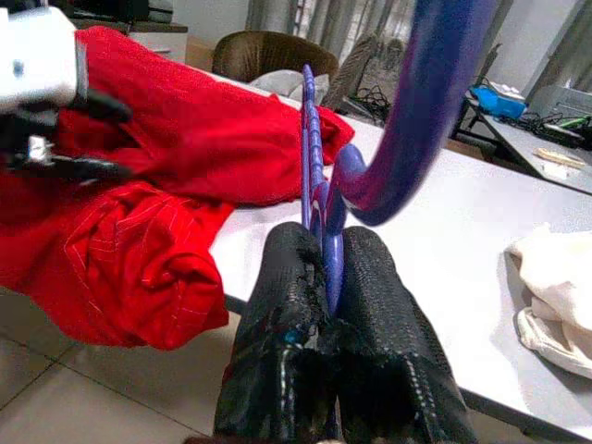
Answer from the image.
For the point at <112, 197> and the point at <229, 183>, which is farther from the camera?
point at <229, 183>
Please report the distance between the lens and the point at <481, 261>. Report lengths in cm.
44.6
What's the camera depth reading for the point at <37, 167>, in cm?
26.6
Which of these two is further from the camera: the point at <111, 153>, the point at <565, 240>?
point at <565, 240>
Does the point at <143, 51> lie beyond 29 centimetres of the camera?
Yes.
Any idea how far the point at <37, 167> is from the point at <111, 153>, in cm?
8.9
